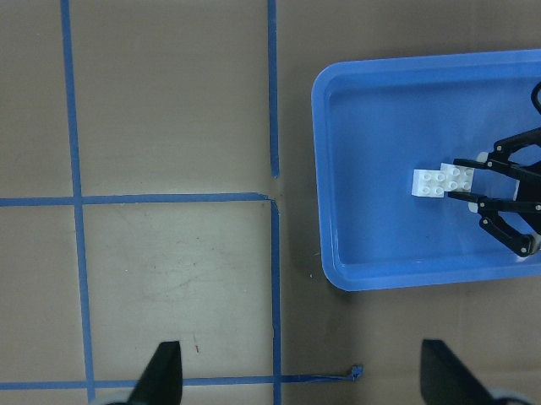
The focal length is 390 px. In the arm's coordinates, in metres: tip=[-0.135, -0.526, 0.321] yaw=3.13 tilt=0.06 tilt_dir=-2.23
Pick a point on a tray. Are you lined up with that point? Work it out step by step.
Tray: at (391, 117)
Spot straight below the gripper: (275, 232)
Offset right in the image ≈ 0.144 m
Offset up in the image ≈ 0.139 m
Image right, in the arm's axes = (cos(yaw), sin(yaw)) = (cos(3.13), sin(3.13)) = (-1.000, 0.012)
Image up, in the arm's axes = (-sin(yaw), cos(yaw)) = (-0.012, -1.000)
Move = offset right × image right + offset up × image up = 0.144 × (-1.000, 0.012) + 0.139 × (-0.012, -1.000) = (-0.146, -0.137) m
New position = tip + move = (-0.135, -0.526) + (-0.146, -0.137) = (-0.281, -0.663) m
Distance to move = √((-0.146)² + (-0.137)²) = 0.200 m
Lined up (within 0.02 m)? 0.200 ≥ 0.02, so no
